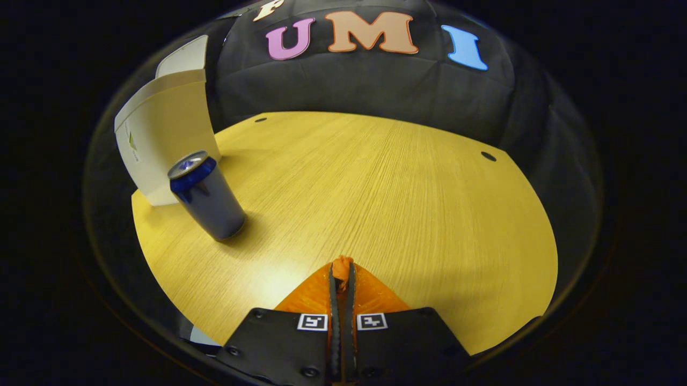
depth of the upright blue pop can
Round it. Don't guess: give "NOT_FOUND" if it isn't shown.

About 15 cm

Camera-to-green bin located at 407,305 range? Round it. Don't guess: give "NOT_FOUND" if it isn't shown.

NOT_FOUND

Point to the wooden desktop, then give the depth in cm. Don't guess: give "NOT_FOUND" if it isn't shown.

375,187, 27 cm

Depth of the point at 348,108 from the viewer? Round it.

About 69 cm

Could you estimate how far the point at 407,193 is from the camera? Round it.

About 26 cm

